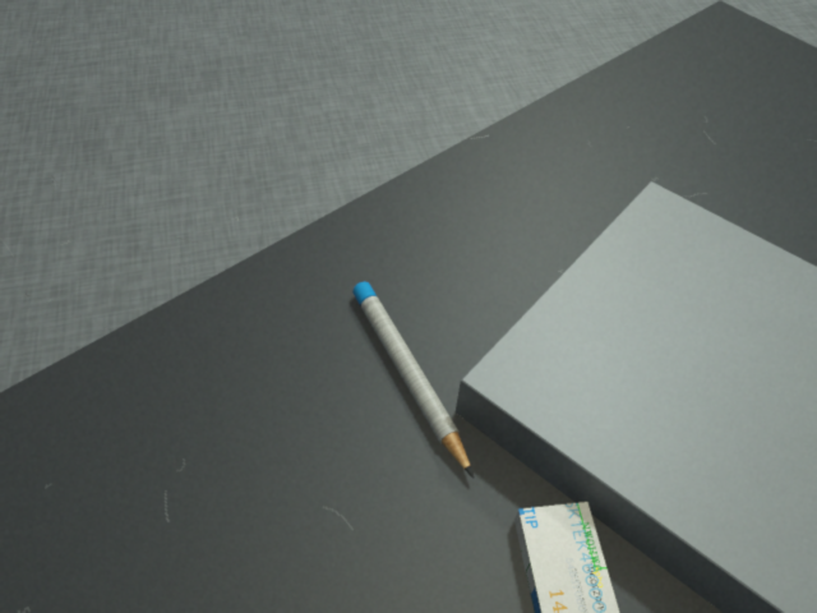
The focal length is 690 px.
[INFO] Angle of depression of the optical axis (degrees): 52 degrees
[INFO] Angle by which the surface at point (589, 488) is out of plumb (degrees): 0 degrees
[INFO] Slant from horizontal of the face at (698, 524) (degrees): 0 degrees
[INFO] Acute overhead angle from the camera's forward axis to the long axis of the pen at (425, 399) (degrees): 29 degrees
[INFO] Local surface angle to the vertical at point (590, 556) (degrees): 90 degrees
